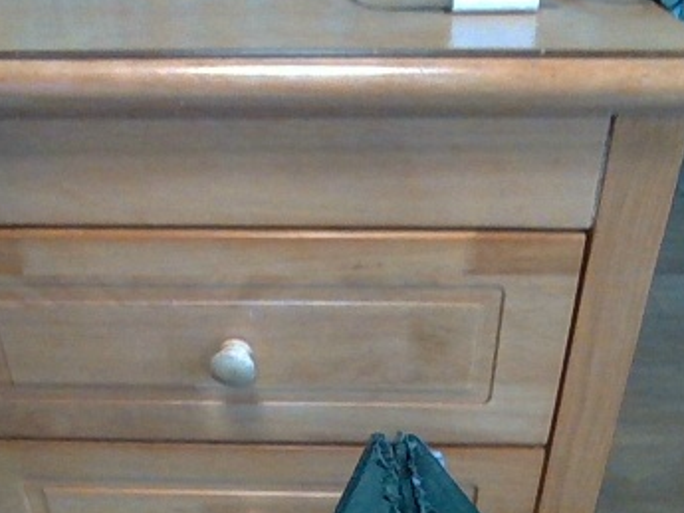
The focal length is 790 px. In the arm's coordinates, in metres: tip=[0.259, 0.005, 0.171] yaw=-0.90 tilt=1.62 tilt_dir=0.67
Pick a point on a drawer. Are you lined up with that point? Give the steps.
Drawer: at (236, 337)
Going straight down, the gripper lands: below the image
Gap right in the image ≈ -0.056 m
Gap up in the image ≈ 0.296 m
Image right, in the arm's axes = (cos(yaw), sin(yaw)) = (cos(-0.90), sin(-0.90)) = (0.622, -0.783)
Image up, in the arm's axes = (-sin(yaw), cos(yaw)) = (0.783, 0.622)
Move = gap right * image right + gap up * image up = -0.056 * (0.622, -0.783) + 0.296 * (0.783, 0.622) = (0.197, 0.228) m
Target = tip + move = (0.259, 0.005) + (0.197, 0.228) = (0.456, 0.233) m
Length of the move = sqrt(0.197^2 + 0.228^2) = 0.301 m
Lined up (within 0.02 m)? 0.301 >= 0.02, so no
